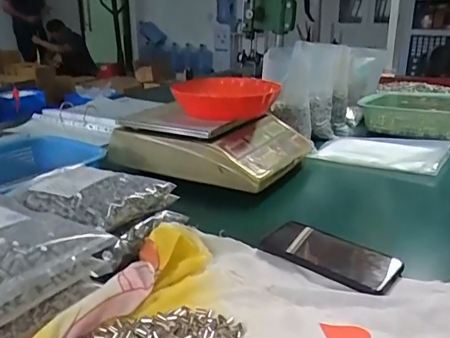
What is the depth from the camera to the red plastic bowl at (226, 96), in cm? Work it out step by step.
Edges: (170, 90), (281, 90)
Actual size parallel to the image plane ≈ 22.0 cm
Size in the image = 281 - 170 = 111 px
Focal length ≈ 450 px
Depth = focal length · actual size / size in the image = 450 · 22.0 / 111 = 89.2 cm
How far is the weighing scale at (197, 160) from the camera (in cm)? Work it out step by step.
Edges: (108, 160), (309, 140)
Actual size parallel to the image plane ≈ 40.7 cm
Size in the image = √((309 - 108)² + (160 - 140)²) = 202 px
Depth = focal length · actual size / size in the image = 450 · 40.7 / 202 = 90.7 cm
